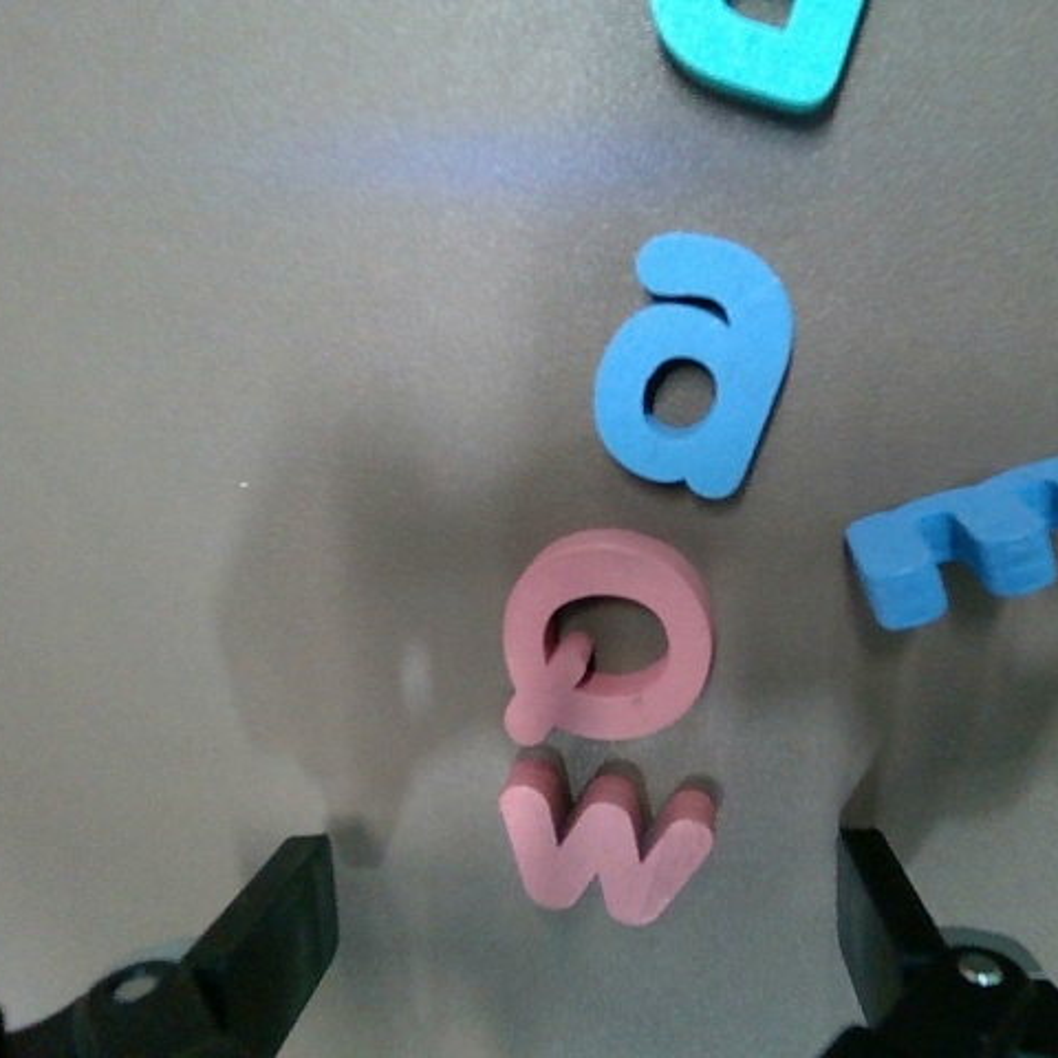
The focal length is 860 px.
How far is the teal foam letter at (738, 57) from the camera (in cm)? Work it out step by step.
True size ~ 2.1 cm
Endpoints: (671, 57), (847, 57)
Size in the image = 847 - 671 = 176 px
Distance from the camera = focal length * true size / size in the image = 860 * 2.1 / 176 = 10.3 cm
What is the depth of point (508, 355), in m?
0.122
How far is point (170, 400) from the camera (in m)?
0.128
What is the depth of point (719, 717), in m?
0.138
